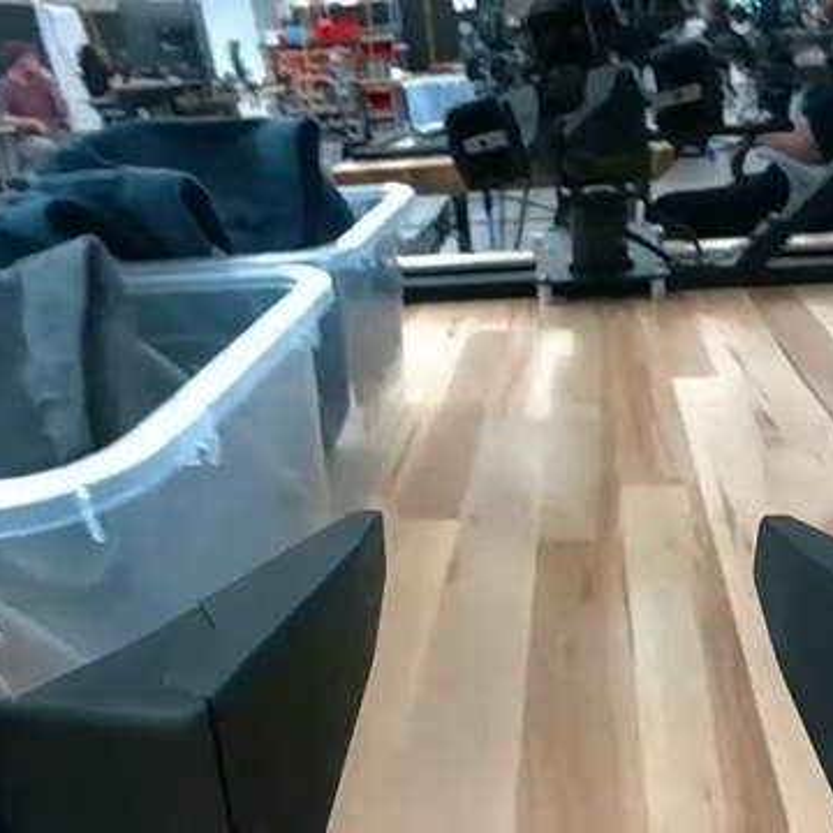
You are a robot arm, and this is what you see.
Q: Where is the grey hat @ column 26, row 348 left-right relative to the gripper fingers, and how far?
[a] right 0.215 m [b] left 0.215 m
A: b
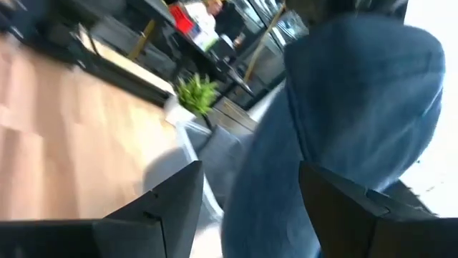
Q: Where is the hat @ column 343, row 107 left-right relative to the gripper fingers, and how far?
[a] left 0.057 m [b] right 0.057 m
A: b
